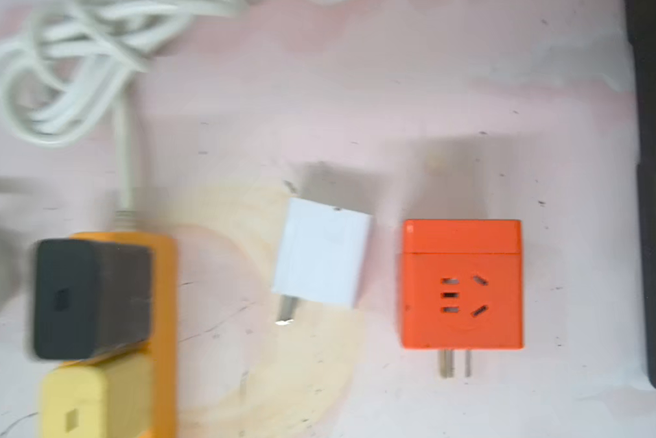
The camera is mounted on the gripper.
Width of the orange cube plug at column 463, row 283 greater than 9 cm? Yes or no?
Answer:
No.
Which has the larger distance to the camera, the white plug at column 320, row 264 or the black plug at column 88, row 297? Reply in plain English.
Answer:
Between the white plug at column 320, row 264 and the black plug at column 88, row 297, the one lying at greater depth is the white plug.
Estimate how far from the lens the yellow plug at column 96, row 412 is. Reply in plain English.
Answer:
From the viewpoint of this photo, the yellow plug at column 96, row 412 is 19.3 cm away.
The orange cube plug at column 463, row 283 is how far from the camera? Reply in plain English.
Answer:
The estimated depth of the orange cube plug at column 463, row 283 from the camera is 21.2 cm.
